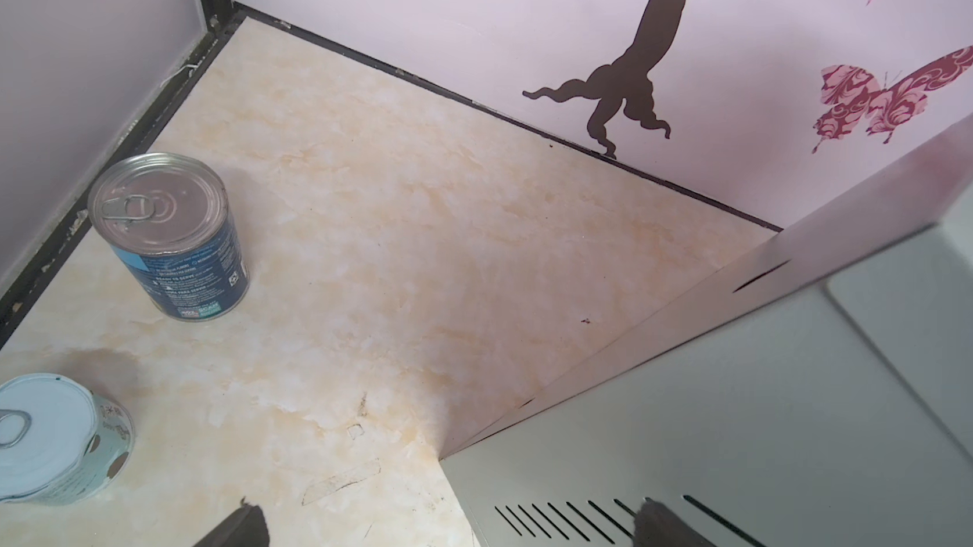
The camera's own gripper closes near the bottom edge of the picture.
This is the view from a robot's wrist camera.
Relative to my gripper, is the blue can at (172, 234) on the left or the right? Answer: left
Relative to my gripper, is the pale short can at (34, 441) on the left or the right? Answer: left
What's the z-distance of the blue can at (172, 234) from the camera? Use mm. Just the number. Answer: 278
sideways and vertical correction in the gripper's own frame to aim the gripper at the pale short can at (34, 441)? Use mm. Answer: left: 259 / down: 94
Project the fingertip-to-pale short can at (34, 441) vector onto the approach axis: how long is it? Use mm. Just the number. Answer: 127
